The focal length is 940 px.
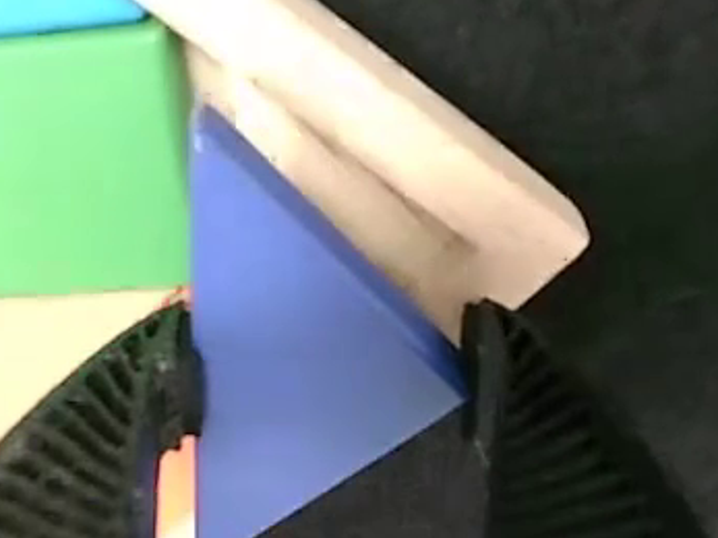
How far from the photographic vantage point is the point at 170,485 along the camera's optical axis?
14.5 centimetres

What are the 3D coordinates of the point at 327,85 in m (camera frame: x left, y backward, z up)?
(0.004, -0.110, 0.022)

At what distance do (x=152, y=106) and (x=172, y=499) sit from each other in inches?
2.62

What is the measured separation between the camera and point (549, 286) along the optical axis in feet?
0.428

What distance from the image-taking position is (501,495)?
95mm

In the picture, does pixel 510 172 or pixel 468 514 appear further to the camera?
pixel 468 514

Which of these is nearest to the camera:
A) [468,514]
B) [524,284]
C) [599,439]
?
[599,439]

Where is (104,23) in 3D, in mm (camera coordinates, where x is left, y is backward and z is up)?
(29, -106, 28)

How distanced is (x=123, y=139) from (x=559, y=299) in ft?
0.206

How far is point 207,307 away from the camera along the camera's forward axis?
11.6 centimetres

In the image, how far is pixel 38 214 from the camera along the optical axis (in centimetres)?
12.0

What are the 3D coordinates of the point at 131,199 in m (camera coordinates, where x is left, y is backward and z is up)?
(0.029, -0.118, 0.009)

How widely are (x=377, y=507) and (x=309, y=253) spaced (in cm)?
6.0

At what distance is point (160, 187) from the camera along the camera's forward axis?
0.117m

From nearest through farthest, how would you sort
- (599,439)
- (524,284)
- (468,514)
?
(599,439), (524,284), (468,514)

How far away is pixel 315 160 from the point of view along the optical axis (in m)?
0.119

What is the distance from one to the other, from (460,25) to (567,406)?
0.046m

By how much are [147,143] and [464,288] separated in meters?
0.045

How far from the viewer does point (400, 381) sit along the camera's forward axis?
0.393 ft

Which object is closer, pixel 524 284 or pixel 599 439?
pixel 599 439

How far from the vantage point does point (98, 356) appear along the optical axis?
112 millimetres

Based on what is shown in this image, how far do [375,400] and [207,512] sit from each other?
3.3 cm
